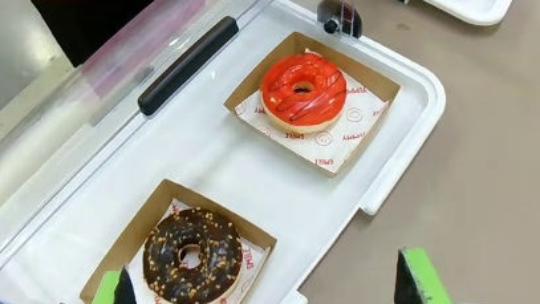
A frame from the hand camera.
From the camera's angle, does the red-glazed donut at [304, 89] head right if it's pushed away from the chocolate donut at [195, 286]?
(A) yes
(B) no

(A)

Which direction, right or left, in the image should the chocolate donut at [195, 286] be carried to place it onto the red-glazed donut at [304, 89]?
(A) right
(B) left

(A)

